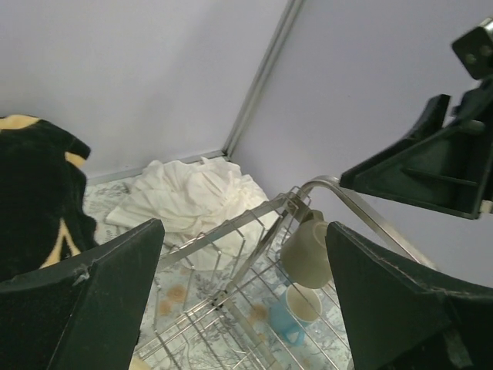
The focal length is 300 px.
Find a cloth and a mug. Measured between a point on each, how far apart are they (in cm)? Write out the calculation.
Cloth: pixel (194, 196), depth ≈ 70.2 cm
Mug: pixel (298, 302), depth ≈ 61.2 cm
Offset in the image plane ≈ 31.4 cm
Depth offset = 70.2 - 61.2 = 9.0 cm
Total distance = √(offset in the image plane² + depth offset²) = √(31.4² + 9.0²) = 32.7 cm
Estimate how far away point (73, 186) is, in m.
0.503
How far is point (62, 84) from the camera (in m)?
0.536
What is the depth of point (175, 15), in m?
0.578
